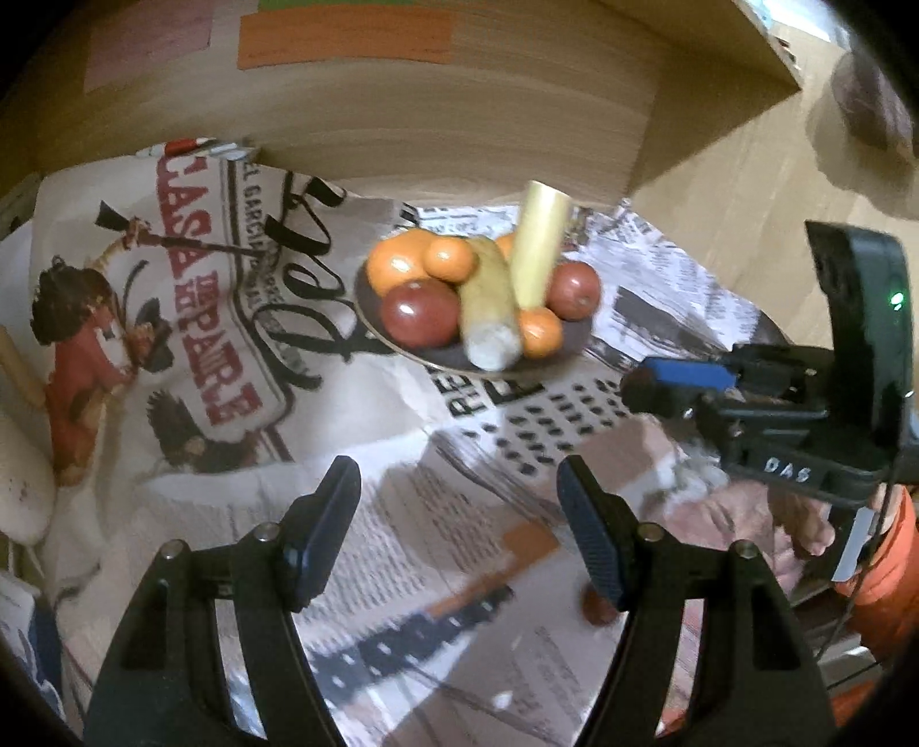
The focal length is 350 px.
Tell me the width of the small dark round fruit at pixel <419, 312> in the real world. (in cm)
4.8 centimeters
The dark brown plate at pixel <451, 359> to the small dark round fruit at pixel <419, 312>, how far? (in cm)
3.6 centimeters
